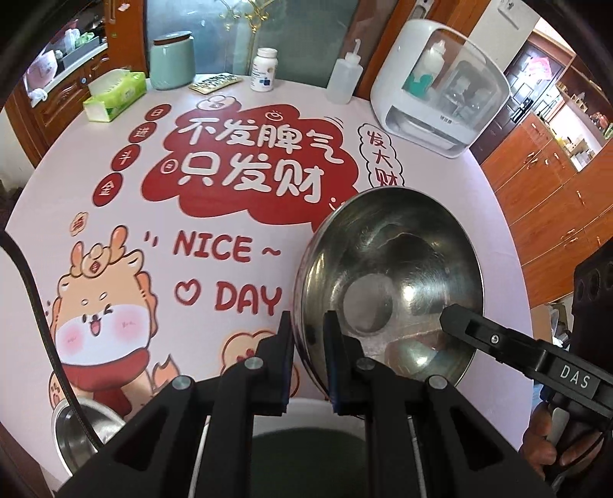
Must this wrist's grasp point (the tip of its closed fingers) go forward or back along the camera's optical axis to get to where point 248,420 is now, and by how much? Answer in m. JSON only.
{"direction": "back", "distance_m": 0.076}

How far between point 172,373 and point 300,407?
0.134 metres

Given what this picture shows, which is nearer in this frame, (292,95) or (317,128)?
(317,128)

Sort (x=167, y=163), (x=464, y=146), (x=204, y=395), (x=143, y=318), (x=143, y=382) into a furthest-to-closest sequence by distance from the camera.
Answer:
(x=464, y=146) > (x=167, y=163) > (x=143, y=318) > (x=143, y=382) > (x=204, y=395)

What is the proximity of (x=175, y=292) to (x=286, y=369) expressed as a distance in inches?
7.84

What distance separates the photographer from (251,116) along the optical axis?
369 millimetres

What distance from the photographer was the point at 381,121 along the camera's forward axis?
1.404 feet

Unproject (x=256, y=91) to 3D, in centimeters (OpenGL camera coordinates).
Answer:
(-10.5, 36.8, -41.3)

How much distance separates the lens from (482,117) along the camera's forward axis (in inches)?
13.68

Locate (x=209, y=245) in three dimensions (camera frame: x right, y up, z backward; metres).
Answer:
(-0.110, 0.016, -0.256)

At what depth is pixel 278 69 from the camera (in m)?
0.456

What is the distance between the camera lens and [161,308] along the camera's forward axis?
0.215 metres

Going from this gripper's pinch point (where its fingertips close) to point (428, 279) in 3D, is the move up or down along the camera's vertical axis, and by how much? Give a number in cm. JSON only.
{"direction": "up", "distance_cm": 2.2}

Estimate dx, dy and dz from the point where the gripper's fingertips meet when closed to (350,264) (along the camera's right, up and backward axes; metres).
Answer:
(0.027, 0.032, -0.007)

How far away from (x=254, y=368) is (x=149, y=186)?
31.2 centimetres

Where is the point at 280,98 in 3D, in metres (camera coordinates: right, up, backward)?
(-0.053, 0.345, -0.416)

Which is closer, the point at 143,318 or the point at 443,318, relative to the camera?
the point at 443,318

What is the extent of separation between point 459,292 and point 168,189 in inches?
13.47

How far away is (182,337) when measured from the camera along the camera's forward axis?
0.210 meters

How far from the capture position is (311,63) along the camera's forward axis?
1.476 feet

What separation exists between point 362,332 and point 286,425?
0.398ft

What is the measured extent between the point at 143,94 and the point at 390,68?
0.561m

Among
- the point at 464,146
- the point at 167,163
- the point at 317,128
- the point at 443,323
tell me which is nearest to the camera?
the point at 443,323

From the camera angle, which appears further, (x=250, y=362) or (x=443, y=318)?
(x=443, y=318)

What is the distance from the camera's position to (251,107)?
381mm

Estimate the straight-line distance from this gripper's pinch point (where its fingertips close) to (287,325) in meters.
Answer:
0.031

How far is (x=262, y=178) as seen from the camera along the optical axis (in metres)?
0.313
